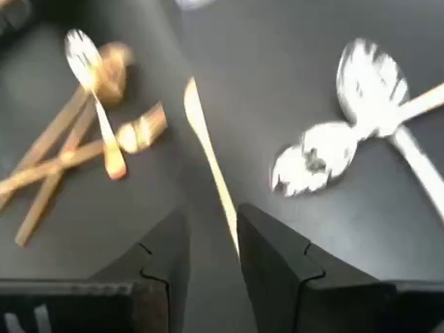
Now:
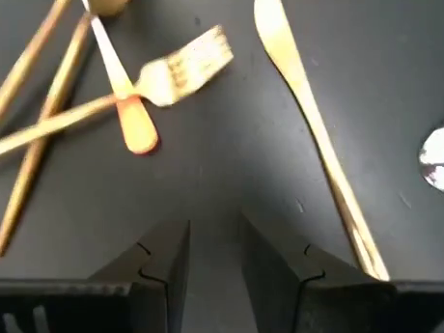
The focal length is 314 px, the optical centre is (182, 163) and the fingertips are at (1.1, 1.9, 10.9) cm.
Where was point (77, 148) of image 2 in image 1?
[79, 178]
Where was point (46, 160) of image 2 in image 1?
[60, 188]
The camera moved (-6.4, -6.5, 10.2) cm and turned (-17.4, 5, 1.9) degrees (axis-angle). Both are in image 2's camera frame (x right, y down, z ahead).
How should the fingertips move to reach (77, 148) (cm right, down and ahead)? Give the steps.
In image 1: (79, 178)
Lens distortion: small
With the camera's turn undone = (79, 178) rotated by (17.4, -5, -1.9) degrees = (43, 84)
Shift in y = 84 − 148 = -64 px
Pixels from centre = 84 − 163 = -79 px
Depth = (focal length × move down − pixels from centre × move ahead) ÷ shift = (314 × (-6.5) − (-79) × 10.2) ÷ (-64) = (-2041 − (-805.8)) ÷ (-64) = -1235.2 ÷ (-64) = 19.3 cm
Right of the camera = (x − centre x) × depth ÷ focal length = (77 − 182) × 19.3 ÷ 314 = -6.5 cm
Down from the camera = (y − centre y) × depth ÷ focal length = (148 − 163) × 19.3 ÷ 314 = -0.9 cm
From the fingertips = (right, down, depth) − fingertips = (-6.5, -0.9, 19.3) − (1.1, 1.9, 10.9) = (-7.6, -2.8, 8.4) cm
Would closing now pinch that exact spot? no
